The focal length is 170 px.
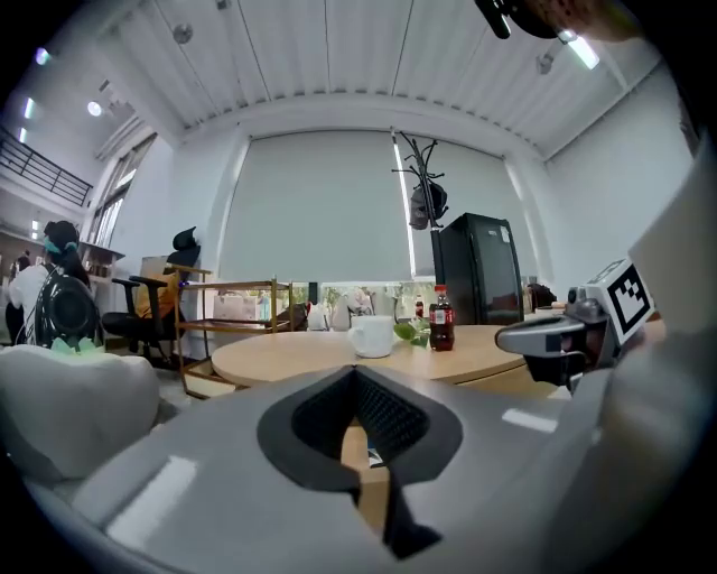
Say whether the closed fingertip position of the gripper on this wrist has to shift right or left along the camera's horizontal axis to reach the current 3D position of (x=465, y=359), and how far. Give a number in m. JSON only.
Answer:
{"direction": "right", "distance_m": 0.222}

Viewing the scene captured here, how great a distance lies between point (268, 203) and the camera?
4.837ft

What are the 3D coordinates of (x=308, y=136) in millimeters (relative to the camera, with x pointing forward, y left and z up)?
(1625, 574, 1784)

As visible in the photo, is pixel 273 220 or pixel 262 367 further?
pixel 273 220

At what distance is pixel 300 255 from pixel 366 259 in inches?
22.56

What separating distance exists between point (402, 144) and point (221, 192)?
82.44 inches

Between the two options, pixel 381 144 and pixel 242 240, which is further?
pixel 381 144

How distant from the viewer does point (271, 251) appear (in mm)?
1410

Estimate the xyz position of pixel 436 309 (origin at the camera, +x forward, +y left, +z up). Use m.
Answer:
(0.385, -0.194, -0.064)

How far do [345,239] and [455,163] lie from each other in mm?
1745

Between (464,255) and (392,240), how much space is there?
700 millimetres

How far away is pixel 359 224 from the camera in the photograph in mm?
1480

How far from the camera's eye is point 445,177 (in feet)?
5.302

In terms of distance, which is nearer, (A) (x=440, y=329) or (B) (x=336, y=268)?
(A) (x=440, y=329)

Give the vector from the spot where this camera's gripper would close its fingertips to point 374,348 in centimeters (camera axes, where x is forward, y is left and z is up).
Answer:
(24.8, -3.3, -8.9)

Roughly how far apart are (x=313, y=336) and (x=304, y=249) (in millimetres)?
979

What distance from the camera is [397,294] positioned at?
1489 mm

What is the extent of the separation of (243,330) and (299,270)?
2.503 feet

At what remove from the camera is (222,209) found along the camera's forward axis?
1.363 metres

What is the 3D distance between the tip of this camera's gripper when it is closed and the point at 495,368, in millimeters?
298

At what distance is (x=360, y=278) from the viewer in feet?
4.633

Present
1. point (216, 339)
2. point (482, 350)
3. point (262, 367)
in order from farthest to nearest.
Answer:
point (216, 339), point (482, 350), point (262, 367)

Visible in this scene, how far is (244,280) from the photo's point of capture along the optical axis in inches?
53.62

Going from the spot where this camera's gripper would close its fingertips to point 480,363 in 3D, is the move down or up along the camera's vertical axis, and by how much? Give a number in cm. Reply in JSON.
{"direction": "down", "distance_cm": 10.2}

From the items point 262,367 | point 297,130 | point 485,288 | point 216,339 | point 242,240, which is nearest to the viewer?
point 262,367

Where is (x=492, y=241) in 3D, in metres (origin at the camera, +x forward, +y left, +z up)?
(0.835, -0.811, 0.250)

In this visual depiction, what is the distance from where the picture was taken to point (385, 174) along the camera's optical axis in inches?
62.15
